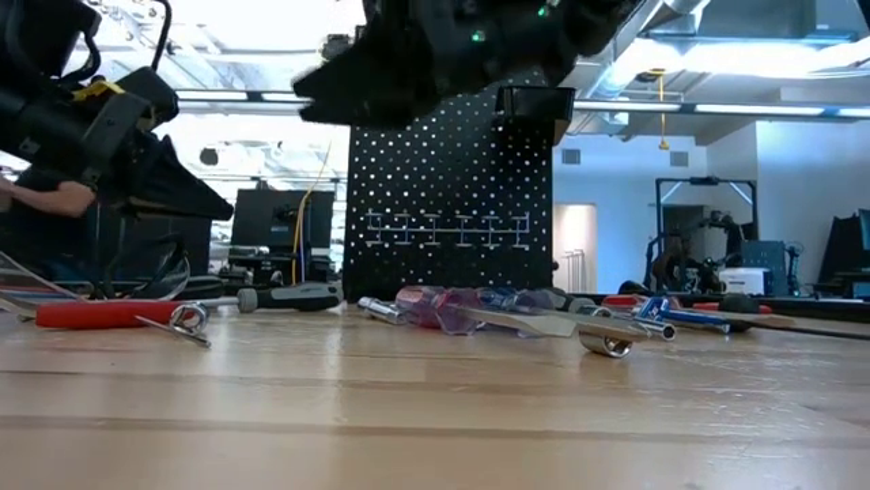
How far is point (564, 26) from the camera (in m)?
0.36
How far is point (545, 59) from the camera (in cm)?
35.8
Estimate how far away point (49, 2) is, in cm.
32.1
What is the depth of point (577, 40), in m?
0.37
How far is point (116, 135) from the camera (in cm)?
29.7
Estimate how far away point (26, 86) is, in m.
0.34
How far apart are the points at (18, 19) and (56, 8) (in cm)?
2.5
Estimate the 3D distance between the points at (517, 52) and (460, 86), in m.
0.05
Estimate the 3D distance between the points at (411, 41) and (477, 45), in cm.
7.1
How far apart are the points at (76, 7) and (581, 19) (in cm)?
38.5
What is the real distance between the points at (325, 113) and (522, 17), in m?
0.17
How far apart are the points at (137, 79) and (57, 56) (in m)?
0.05
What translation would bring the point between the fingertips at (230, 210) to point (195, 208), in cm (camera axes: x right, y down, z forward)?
-1.9, 0.1, -2.5
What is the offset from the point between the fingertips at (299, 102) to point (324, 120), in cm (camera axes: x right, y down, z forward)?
1.0, 0.4, 3.3
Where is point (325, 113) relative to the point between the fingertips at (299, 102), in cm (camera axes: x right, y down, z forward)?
1.1, -0.2, 3.3
